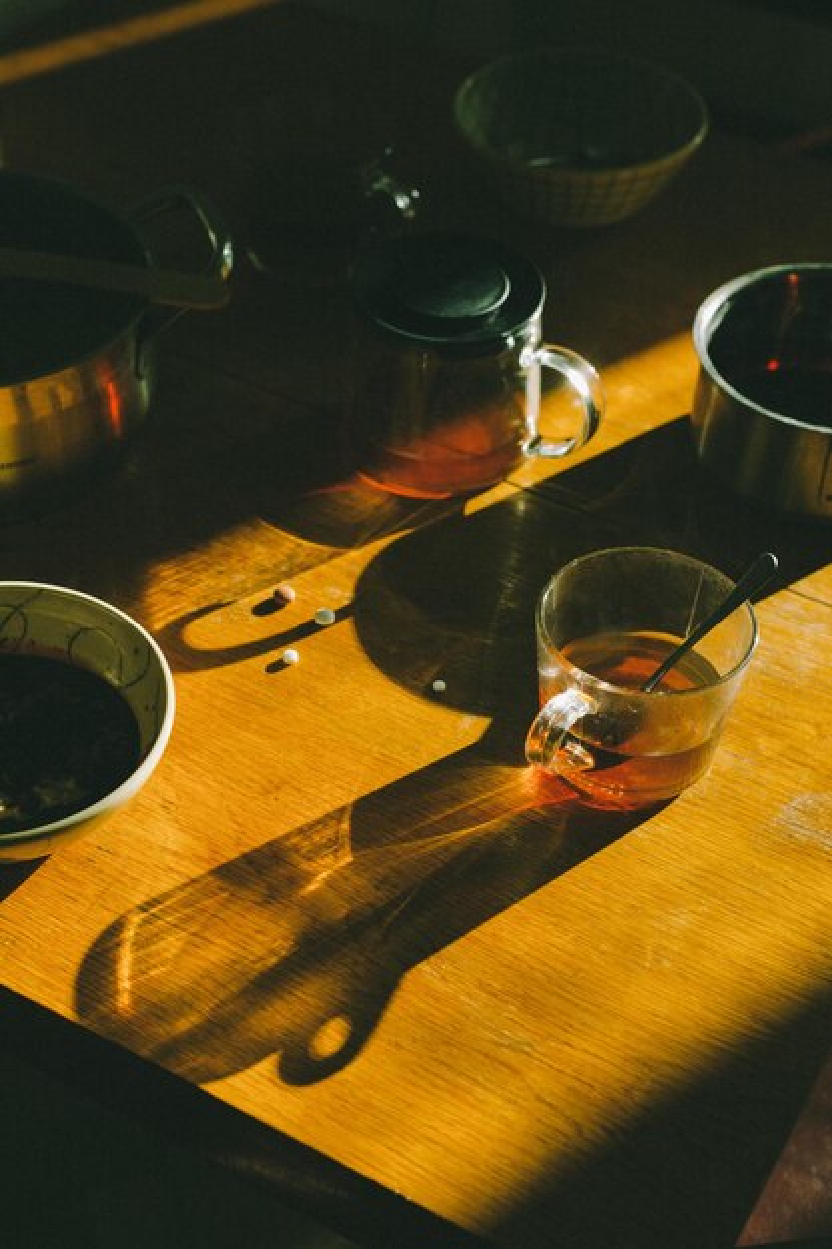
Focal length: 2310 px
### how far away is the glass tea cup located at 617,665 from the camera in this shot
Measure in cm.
That's 112.4 cm.

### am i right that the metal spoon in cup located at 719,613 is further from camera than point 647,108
Nope

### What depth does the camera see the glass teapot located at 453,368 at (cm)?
It's about 115.6 cm away.

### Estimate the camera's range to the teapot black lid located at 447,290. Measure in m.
Approximately 1.166 m.

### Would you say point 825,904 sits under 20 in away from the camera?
Nope

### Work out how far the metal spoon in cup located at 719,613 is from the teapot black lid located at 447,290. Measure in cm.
Somewhere around 22.3 cm.

